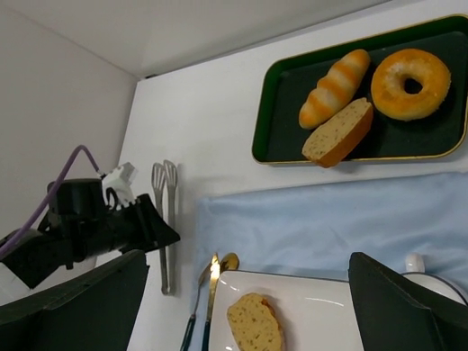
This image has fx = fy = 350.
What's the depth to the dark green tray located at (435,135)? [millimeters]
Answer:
423
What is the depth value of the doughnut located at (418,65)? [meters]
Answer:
0.418
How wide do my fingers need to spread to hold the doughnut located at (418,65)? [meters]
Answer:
0.094
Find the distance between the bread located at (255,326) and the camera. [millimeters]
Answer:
499
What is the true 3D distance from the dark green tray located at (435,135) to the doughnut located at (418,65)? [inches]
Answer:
3.4
